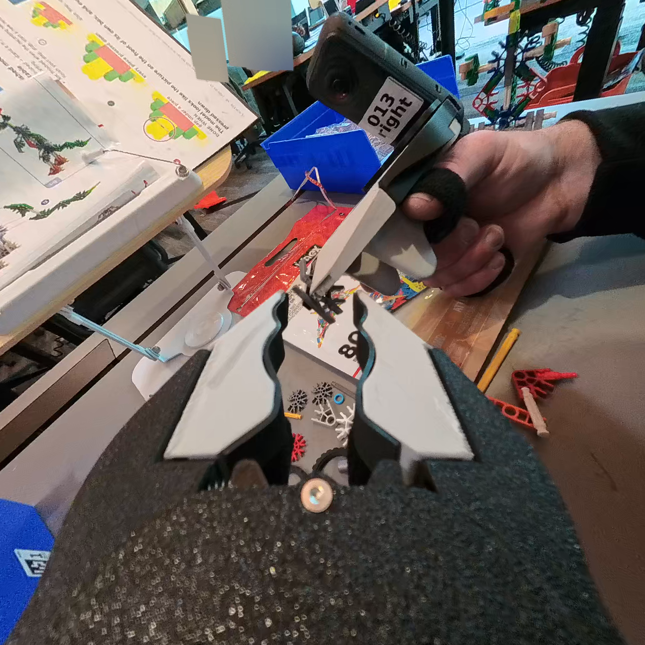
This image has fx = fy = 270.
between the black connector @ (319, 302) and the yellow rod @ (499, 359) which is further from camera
the yellow rod
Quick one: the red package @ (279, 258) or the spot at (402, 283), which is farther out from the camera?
the red package @ (279, 258)
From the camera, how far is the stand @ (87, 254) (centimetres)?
22.9 cm
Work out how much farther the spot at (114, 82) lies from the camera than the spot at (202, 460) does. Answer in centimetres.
21.6 cm
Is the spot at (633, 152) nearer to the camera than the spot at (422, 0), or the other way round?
the spot at (633, 152)
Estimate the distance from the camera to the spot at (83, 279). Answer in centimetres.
24.0 cm
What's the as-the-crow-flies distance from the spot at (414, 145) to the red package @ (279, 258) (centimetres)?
32.2 cm
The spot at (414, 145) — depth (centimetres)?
13.6 cm
